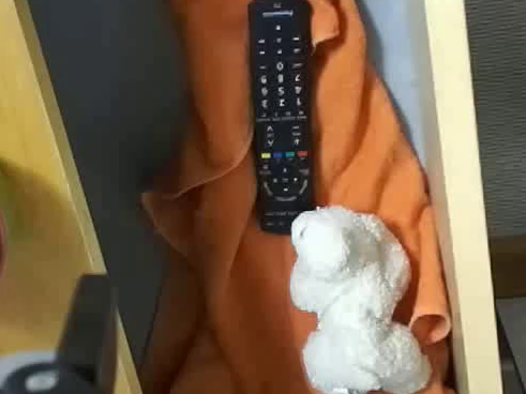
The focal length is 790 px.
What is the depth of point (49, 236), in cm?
55.6
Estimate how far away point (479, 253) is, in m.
0.55
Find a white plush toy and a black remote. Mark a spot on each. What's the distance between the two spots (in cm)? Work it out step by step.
White plush toy: pixel (348, 278), depth ~ 66.2 cm
Black remote: pixel (277, 13), depth ~ 65.1 cm
Difference in the image plane ~ 22.9 cm
Depth difference = 66.2 - 65.1 = 1.1 cm
Straight-line distance = sqrt(difference in the image plane**2 + depth difference**2) = sqrt(22.9**2 + 1.1**2) = 22.9 cm
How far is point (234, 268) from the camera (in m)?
0.74
